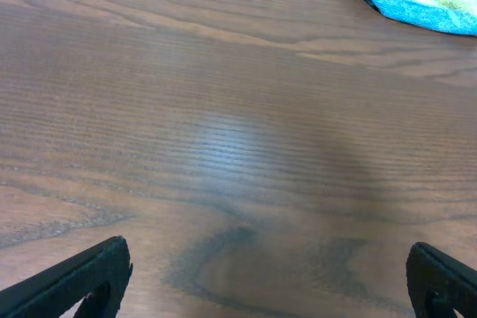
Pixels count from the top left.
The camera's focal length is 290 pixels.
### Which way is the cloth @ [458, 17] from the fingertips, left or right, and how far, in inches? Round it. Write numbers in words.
Nine inches right

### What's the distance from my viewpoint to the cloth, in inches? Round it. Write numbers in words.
Fourteen inches

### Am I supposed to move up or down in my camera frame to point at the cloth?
Up

